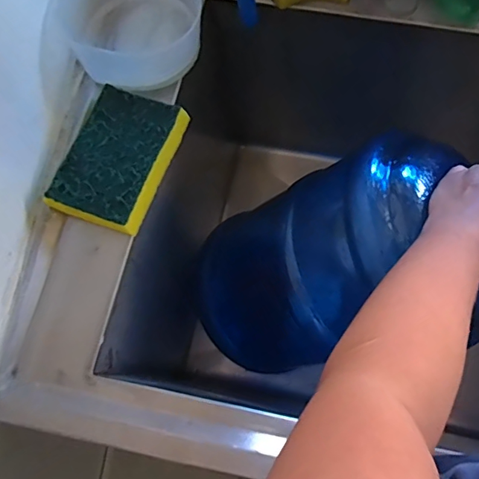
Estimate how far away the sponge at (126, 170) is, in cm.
48.4
